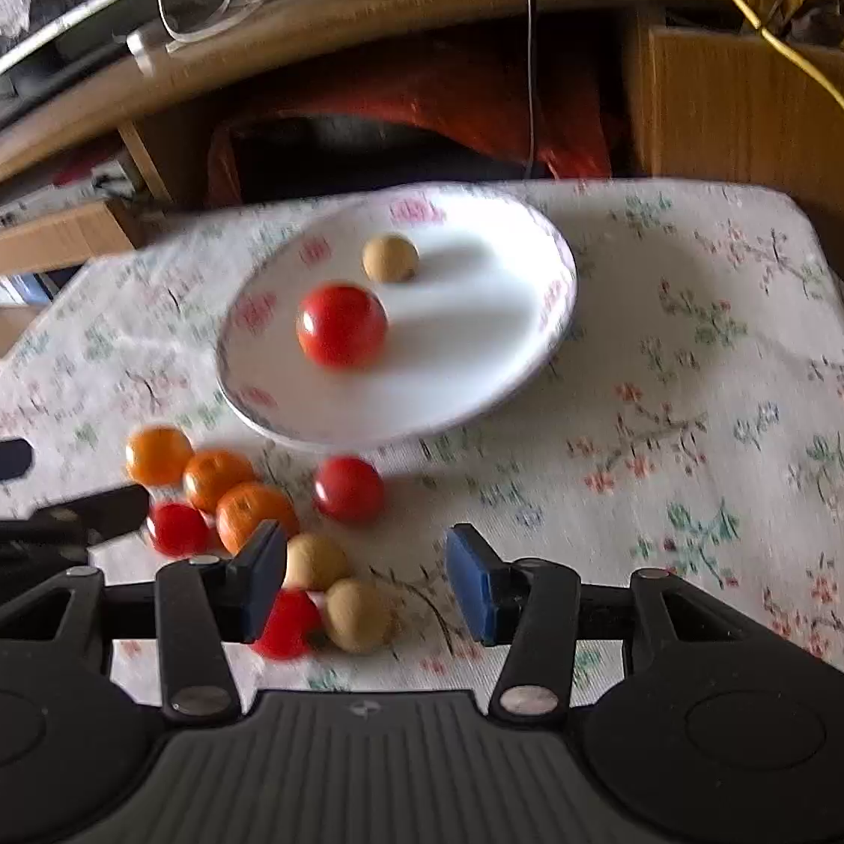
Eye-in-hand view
Disregarding distance from the camera, which is smaller: the small tan fruit at (390, 258) or the big red tomato at (341, 326)?
a) the small tan fruit
b) the big red tomato
Answer: a
Could you work out how the small tan fruit at (390, 258) must move to reach the big red tomato at (341, 326), in terms of the camera's left/right, up/down and forward/back?
a) 24 mm right, 42 mm up and 38 mm back
b) 24 mm left, 42 mm down and 38 mm back
c) 24 mm right, 42 mm down and 38 mm back
d) 24 mm left, 42 mm up and 38 mm back
Answer: b
